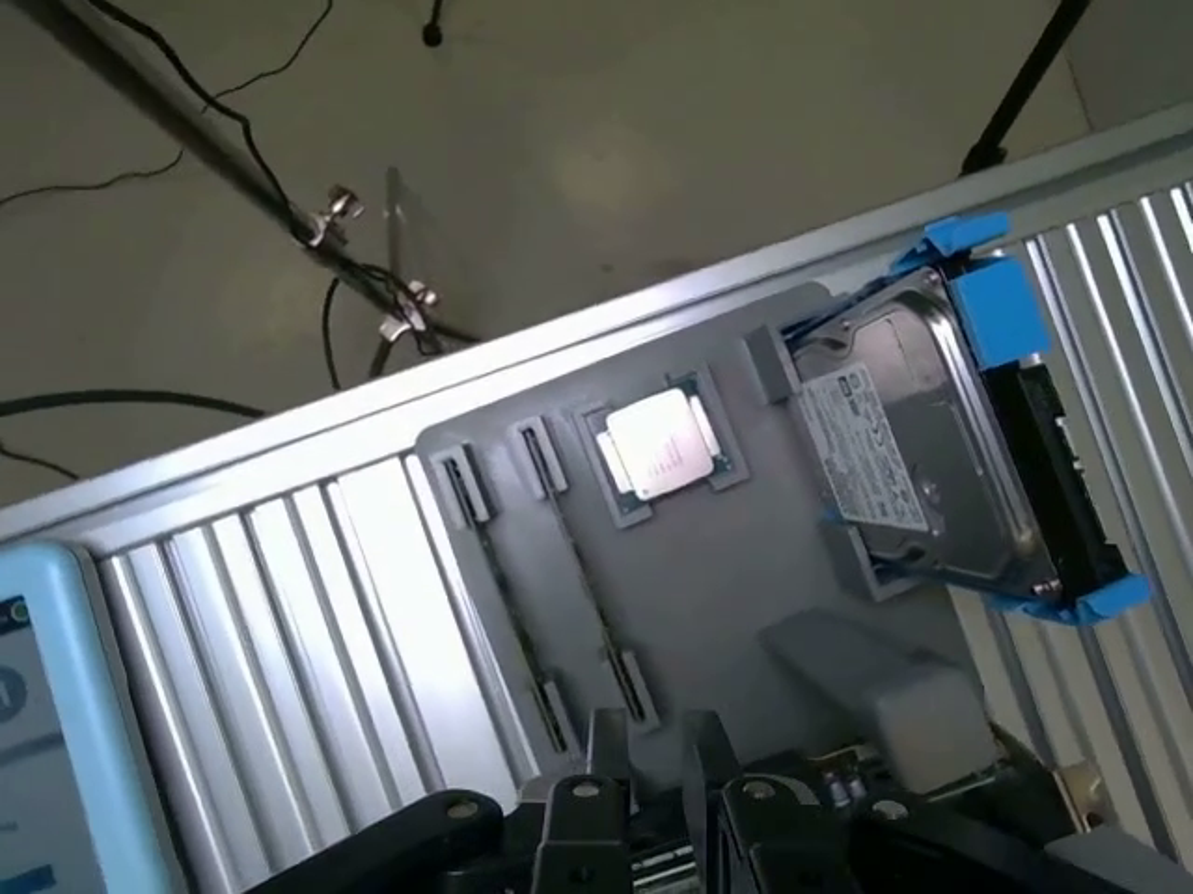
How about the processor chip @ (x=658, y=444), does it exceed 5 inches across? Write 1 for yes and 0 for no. 0
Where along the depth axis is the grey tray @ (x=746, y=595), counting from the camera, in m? 0.341
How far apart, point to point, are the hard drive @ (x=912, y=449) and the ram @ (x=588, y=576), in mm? 157
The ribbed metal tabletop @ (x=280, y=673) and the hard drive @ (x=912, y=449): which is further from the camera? ribbed metal tabletop
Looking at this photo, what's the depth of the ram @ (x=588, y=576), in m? 0.337
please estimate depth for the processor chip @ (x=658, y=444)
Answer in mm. 328
